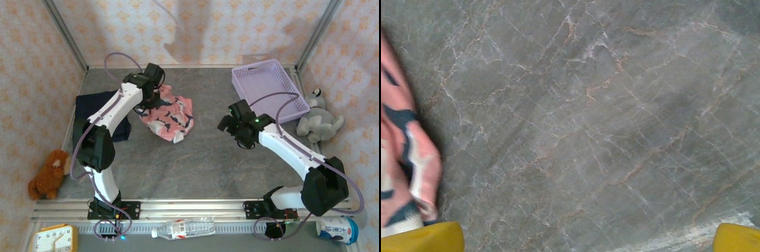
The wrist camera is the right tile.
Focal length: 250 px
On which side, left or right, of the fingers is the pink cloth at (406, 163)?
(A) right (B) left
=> B
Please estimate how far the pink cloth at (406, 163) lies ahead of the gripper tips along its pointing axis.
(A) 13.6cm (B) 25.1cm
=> A
